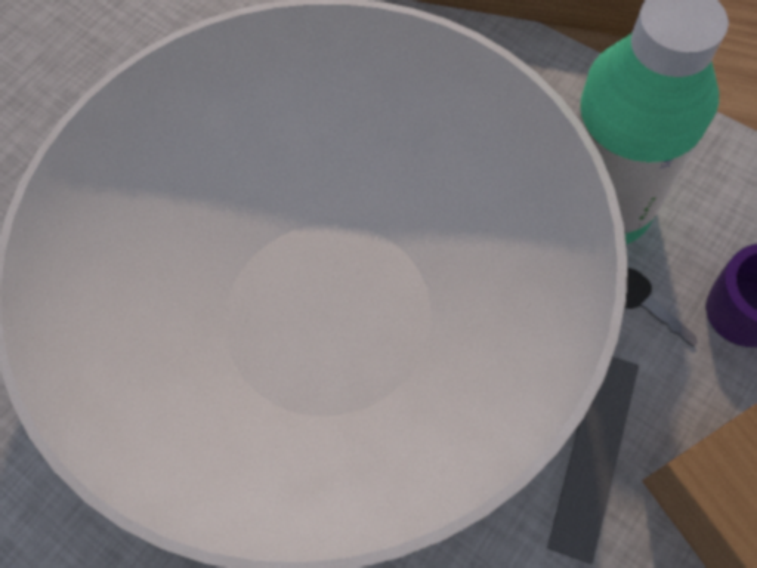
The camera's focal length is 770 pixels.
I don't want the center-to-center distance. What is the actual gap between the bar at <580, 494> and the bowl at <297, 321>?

0.040 metres.

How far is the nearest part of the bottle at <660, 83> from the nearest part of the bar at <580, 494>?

0.056 metres.

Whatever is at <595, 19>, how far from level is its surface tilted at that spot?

90 degrees.

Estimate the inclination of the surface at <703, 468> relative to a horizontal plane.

0 degrees.

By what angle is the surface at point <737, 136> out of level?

0 degrees.

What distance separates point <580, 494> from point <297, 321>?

0.149 metres.

